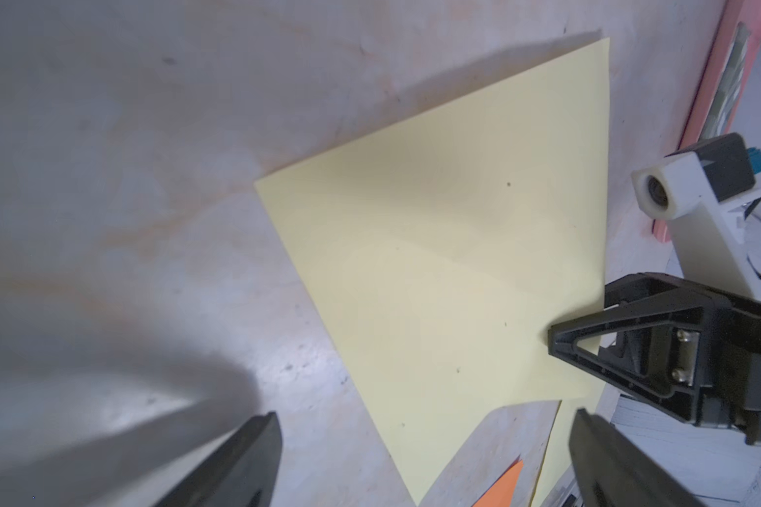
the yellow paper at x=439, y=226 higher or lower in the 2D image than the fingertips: higher
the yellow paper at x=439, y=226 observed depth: 5.0 inches
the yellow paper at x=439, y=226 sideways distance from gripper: right 0.4 inches
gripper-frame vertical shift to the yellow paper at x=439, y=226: up 1.3 inches
